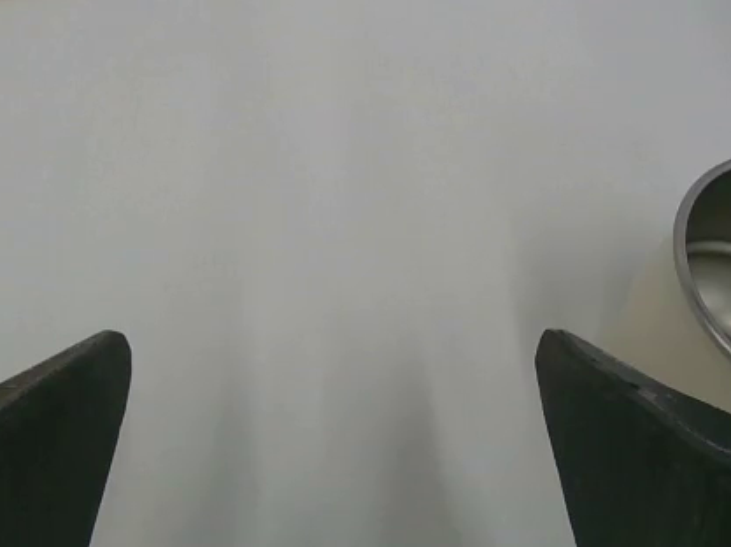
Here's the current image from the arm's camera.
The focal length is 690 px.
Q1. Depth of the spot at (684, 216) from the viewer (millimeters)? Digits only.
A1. 175

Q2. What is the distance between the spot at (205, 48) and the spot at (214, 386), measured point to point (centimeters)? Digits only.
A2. 16.0

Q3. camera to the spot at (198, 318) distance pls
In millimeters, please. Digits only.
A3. 234

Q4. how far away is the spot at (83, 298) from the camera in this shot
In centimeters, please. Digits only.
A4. 23.4

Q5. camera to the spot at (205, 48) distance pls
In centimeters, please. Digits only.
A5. 30.1

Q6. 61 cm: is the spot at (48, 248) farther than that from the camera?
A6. No.

